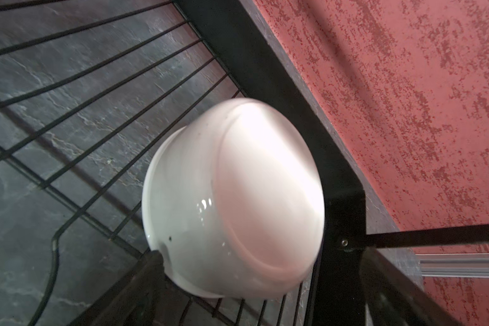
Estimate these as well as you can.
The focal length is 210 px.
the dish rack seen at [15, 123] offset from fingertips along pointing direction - 3.6cm
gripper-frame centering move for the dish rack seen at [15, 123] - Left 12.4cm and up 4.8cm
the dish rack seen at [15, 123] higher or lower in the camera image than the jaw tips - Higher
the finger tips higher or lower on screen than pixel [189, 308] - Higher
